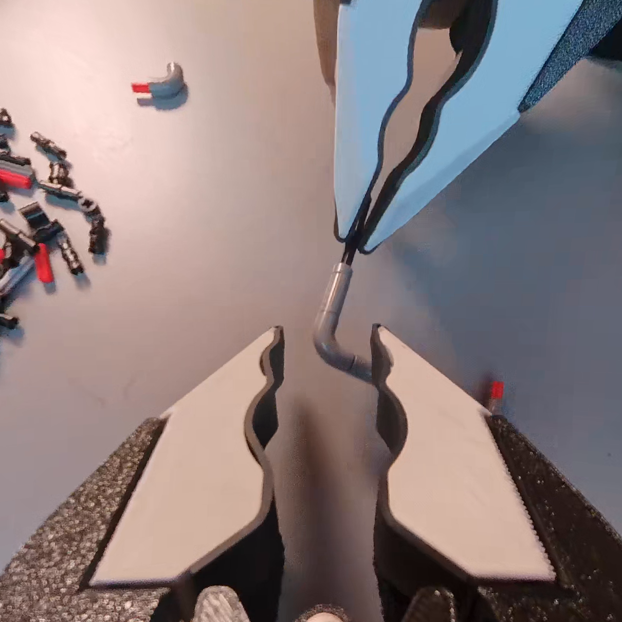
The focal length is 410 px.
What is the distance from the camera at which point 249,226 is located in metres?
0.196

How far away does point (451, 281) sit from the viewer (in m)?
0.195

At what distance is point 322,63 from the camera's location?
16.3 centimetres

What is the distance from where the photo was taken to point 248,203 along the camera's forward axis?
0.661 ft

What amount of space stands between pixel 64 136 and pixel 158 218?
0.058 m

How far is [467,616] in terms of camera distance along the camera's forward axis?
0.057 metres

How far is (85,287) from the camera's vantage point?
0.173 m

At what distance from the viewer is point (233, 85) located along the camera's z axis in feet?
0.767

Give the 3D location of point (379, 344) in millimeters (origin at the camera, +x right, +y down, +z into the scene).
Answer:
(22, 11, 127)

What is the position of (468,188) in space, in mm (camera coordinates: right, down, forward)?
(82, -60, 222)

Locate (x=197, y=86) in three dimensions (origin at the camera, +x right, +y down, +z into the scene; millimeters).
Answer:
(-55, -107, 230)

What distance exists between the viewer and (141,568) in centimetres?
6.0

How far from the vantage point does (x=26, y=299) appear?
6.63 inches
